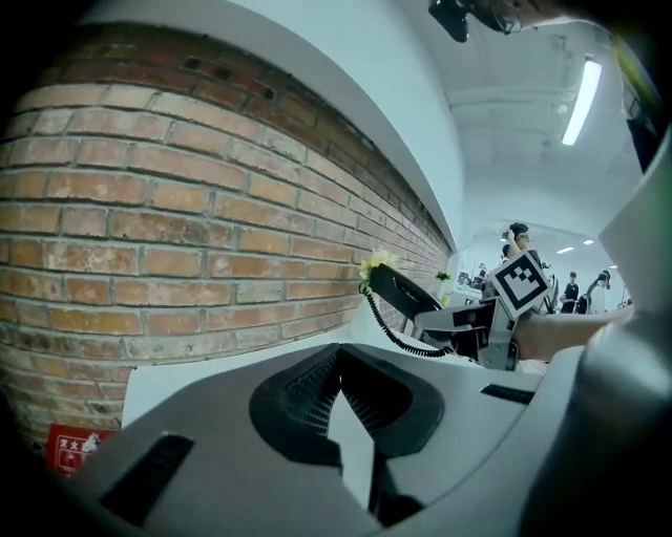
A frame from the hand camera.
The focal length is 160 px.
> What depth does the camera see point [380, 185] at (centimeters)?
58.2 centimeters.
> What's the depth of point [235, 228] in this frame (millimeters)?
275 millimeters.
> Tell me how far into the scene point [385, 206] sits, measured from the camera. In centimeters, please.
63.6 centimeters.
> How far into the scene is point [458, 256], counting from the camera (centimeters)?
234.7 centimeters.
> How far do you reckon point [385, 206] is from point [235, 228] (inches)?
22.6 inches.
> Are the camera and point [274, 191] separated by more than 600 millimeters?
Nope.
